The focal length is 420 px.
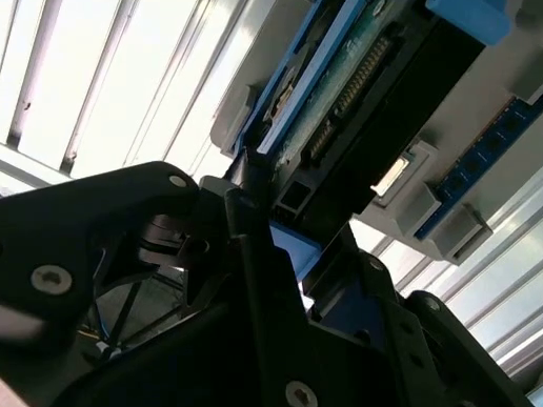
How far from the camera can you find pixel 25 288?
0.204 feet

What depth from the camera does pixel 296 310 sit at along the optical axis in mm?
82

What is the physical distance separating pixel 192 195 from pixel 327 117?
1.65 inches

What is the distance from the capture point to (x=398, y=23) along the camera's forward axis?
0.327ft

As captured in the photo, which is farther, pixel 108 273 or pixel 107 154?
pixel 107 154

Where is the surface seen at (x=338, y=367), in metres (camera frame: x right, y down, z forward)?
(0.013, 0.033, 0.082)

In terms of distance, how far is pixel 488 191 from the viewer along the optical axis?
0.982 feet

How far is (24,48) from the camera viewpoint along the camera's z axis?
265 mm

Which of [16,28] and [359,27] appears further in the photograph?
[16,28]

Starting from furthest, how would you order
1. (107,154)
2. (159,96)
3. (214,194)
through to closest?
(107,154) → (159,96) → (214,194)

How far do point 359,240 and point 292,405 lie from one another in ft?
0.91

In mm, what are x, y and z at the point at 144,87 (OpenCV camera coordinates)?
(-84, -76, 276)

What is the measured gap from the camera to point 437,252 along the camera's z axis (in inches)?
12.82

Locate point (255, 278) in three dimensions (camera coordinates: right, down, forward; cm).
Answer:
(-0.3, 1.5, 8.4)

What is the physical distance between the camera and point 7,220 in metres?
0.07

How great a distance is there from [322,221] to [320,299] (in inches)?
1.01

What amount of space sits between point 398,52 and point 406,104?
0.01m

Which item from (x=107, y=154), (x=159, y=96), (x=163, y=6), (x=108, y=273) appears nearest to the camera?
(x=108, y=273)

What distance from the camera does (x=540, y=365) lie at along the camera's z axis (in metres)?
0.39

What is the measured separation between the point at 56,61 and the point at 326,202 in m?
0.23

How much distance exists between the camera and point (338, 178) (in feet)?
0.37

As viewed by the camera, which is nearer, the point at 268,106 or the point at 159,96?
the point at 268,106

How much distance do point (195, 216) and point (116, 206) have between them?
0.02 meters
